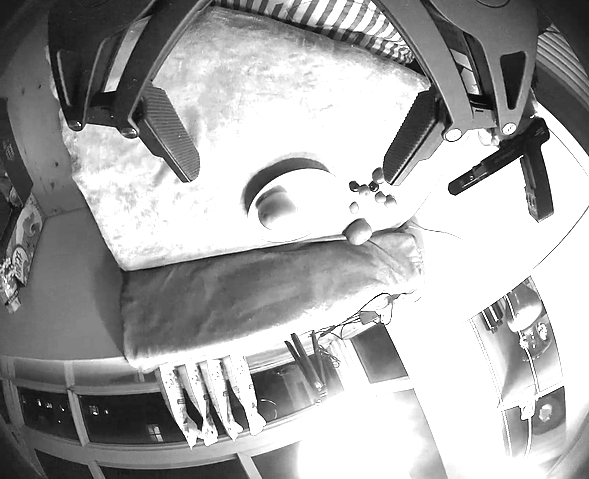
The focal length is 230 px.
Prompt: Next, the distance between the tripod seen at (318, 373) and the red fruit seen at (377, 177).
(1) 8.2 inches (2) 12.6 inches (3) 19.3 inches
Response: (3) 19.3 inches

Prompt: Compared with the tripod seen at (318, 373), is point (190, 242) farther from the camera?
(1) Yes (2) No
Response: (2) No

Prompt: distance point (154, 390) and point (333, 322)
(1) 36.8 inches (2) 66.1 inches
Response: (1) 36.8 inches

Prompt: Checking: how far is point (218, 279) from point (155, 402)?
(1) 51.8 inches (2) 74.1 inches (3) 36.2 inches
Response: (3) 36.2 inches

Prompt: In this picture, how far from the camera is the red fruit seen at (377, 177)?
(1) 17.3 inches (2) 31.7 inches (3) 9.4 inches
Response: (1) 17.3 inches

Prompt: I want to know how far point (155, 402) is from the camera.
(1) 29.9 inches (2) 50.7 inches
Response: (1) 29.9 inches

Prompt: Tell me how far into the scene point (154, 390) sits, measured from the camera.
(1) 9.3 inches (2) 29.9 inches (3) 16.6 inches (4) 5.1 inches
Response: (2) 29.9 inches

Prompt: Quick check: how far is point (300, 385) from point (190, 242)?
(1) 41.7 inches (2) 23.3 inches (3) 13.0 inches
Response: (1) 41.7 inches

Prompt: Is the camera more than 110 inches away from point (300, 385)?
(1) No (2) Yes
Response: (1) No

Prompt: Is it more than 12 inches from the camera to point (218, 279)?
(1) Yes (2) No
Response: (1) Yes

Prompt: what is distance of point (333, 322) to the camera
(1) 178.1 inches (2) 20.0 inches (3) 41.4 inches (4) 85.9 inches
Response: (2) 20.0 inches

